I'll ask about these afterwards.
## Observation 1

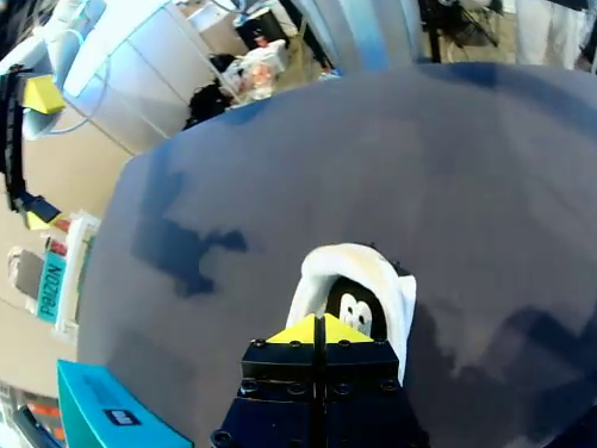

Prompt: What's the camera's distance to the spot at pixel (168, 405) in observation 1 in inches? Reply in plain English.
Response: From where the picture was taken, the spot at pixel (168, 405) in observation 1 is about 11 inches away.

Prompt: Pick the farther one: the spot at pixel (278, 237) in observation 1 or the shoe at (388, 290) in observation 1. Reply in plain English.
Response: Of the spot at pixel (278, 237) in observation 1 and the shoe at (388, 290) in observation 1, the one with the larger depth is the spot at pixel (278, 237) in observation 1.

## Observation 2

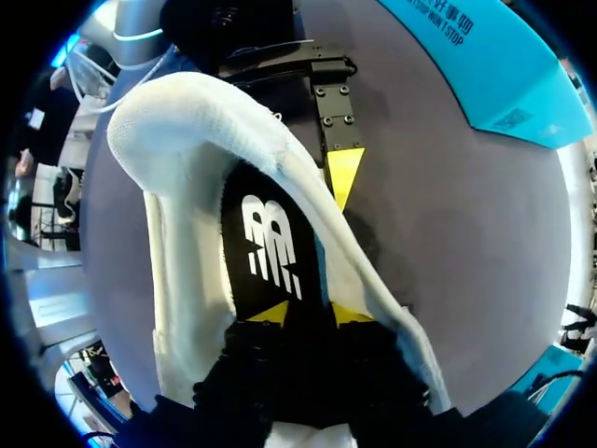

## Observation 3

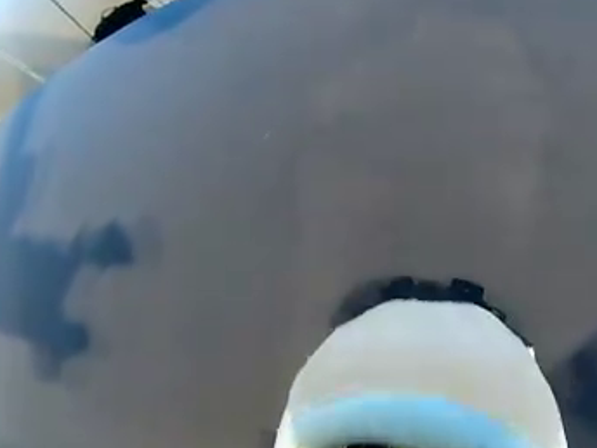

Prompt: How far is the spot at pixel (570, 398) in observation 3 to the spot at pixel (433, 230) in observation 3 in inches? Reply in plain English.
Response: Going straight from the spot at pixel (570, 398) in observation 3 to the spot at pixel (433, 230) in observation 3 covers 4 inches.

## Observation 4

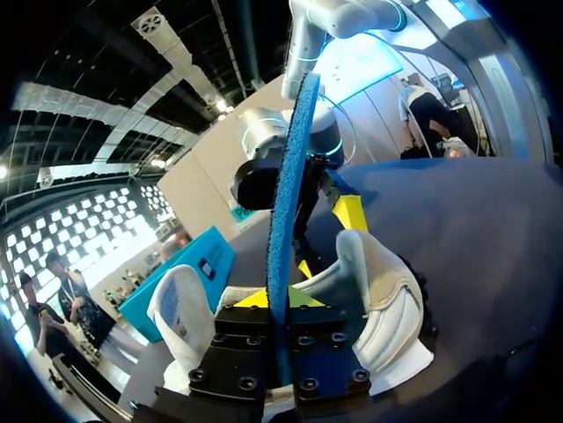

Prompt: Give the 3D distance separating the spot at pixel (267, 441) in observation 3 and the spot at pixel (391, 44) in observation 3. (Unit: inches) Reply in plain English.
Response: The spot at pixel (267, 441) in observation 3 and the spot at pixel (391, 44) in observation 3 are 10 inches apart.

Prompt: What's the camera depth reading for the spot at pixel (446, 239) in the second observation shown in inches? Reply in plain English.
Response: The camera sees the spot at pixel (446, 239) in the second observation shown at a depth of 5 inches.

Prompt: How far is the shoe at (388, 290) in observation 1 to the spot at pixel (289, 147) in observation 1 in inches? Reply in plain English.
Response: The Euclidean distance from the shoe at (388, 290) in observation 1 to the spot at pixel (289, 147) in observation 1 measures 12 inches.

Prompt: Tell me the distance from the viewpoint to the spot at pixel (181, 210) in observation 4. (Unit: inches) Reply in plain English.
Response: Relative to the camera, the spot at pixel (181, 210) in observation 4 sits at a depth of 98 inches.

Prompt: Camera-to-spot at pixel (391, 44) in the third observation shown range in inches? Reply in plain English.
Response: The spot at pixel (391, 44) in the third observation shown has a depth from the camera of 9 inches.

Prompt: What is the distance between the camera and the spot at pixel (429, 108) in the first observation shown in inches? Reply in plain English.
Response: The camera sees the spot at pixel (429, 108) in the first observation shown at a depth of 12 inches.

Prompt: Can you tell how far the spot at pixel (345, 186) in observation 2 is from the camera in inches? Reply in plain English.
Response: The spot at pixel (345, 186) in observation 2 is at a depth of 4 inches.

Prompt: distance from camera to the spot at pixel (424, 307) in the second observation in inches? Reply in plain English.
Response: The spot at pixel (424, 307) in the second observation has a depth from the camera of 5 inches.

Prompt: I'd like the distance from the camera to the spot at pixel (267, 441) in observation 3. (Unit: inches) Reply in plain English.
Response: Relative to the camera, the spot at pixel (267, 441) in observation 3 sits at a depth of 6 inches.

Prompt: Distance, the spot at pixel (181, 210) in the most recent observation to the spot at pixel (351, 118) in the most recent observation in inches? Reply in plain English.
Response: The distance of the spot at pixel (181, 210) in the most recent observation from the spot at pixel (351, 118) in the most recent observation is about 105 inches.

